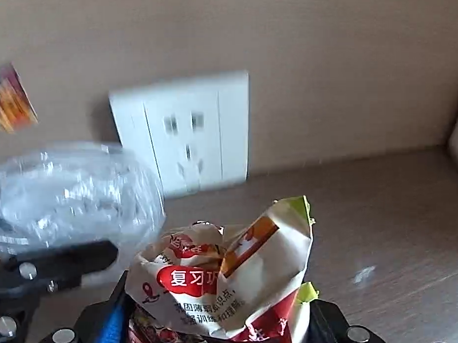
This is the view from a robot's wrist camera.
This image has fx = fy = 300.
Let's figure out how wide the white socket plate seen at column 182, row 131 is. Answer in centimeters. For the white socket plate seen at column 182, row 131, the width is 8.3 centimeters.
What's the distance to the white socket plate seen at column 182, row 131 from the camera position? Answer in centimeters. Looking through the camera, the white socket plate seen at column 182, row 131 is about 18.9 centimeters away.
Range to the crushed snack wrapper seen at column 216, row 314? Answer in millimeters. From the lens, the crushed snack wrapper seen at column 216, row 314 is about 75 millimeters away.
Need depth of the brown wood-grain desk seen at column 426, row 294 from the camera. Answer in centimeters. The brown wood-grain desk seen at column 426, row 294 has a depth from the camera of 15.0 centimeters.
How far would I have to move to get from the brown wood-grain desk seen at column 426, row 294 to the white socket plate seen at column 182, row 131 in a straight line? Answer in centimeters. The direct distance between the brown wood-grain desk seen at column 426, row 294 and the white socket plate seen at column 182, row 131 works out to 19.0 centimeters.
